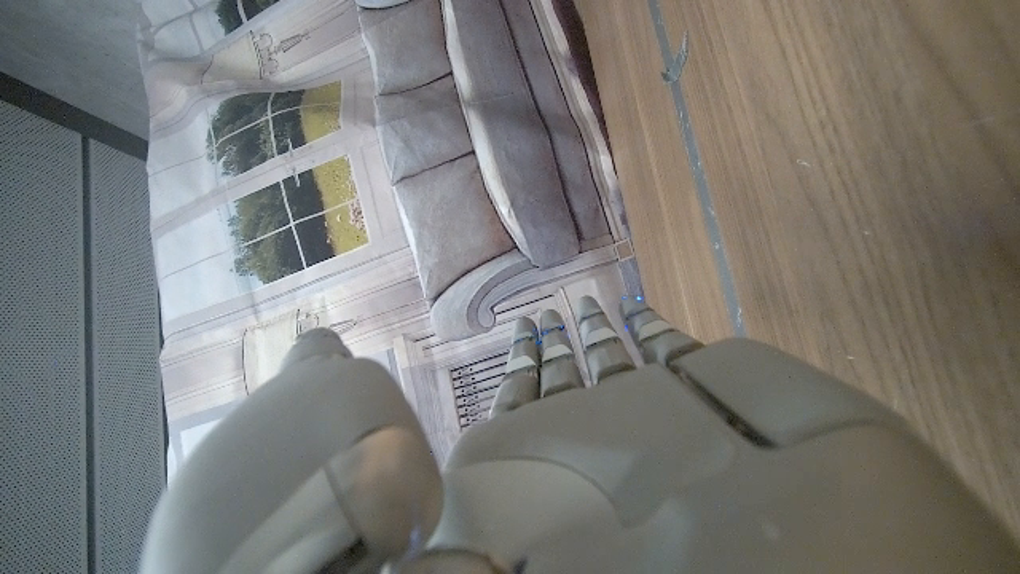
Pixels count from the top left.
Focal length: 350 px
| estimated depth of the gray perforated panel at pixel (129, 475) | 1077 millimeters |
